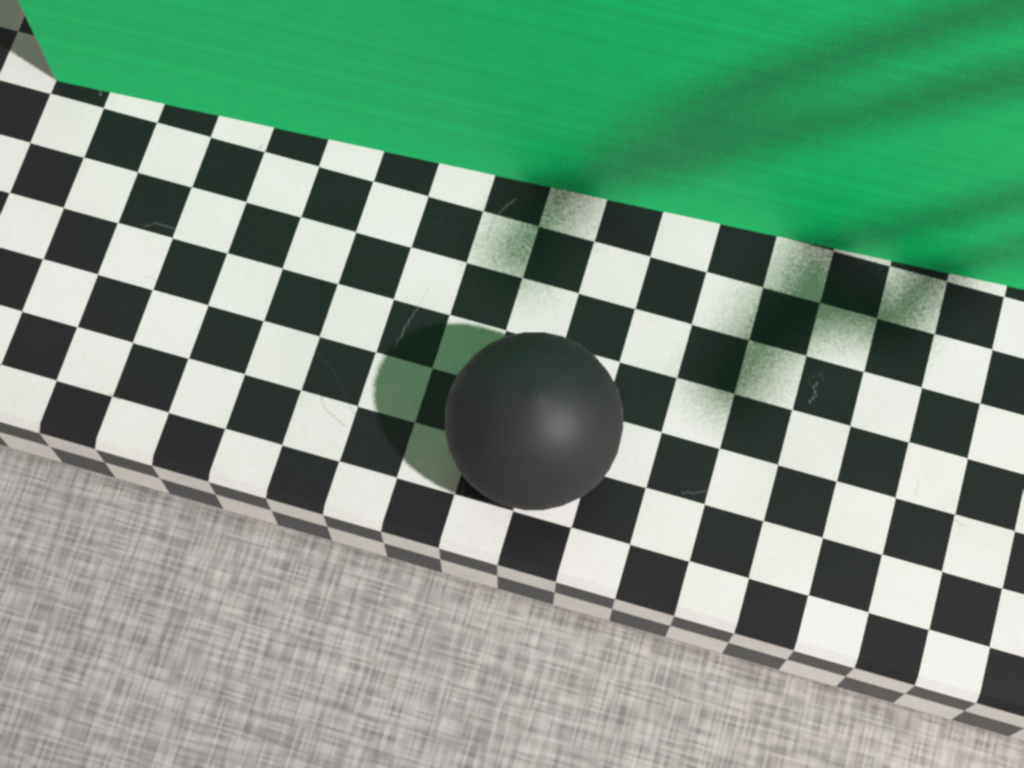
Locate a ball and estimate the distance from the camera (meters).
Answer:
[534, 421], 0.409 meters

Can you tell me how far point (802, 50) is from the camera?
0.38 metres

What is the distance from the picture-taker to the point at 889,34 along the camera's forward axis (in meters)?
0.37

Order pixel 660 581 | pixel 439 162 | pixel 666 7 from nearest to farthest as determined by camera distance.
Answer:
pixel 666 7, pixel 660 581, pixel 439 162

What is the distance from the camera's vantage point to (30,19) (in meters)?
0.45

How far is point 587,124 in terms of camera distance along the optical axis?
0.43m

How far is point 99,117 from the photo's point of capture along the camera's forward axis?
47.6 cm

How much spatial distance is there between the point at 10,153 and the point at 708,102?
0.18 meters

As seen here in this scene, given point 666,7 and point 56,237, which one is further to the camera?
point 56,237

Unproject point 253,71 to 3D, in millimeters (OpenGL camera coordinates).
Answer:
(-61, 74, -447)

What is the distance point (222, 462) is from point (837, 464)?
0.475ft

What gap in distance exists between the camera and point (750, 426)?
45.1 centimetres

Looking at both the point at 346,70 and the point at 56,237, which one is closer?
the point at 346,70

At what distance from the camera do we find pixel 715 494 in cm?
44.5

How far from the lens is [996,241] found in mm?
441

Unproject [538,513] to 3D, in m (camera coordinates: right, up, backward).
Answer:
(0.006, -0.030, -0.444)

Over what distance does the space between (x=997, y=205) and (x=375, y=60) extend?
143mm

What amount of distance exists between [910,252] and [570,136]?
88mm
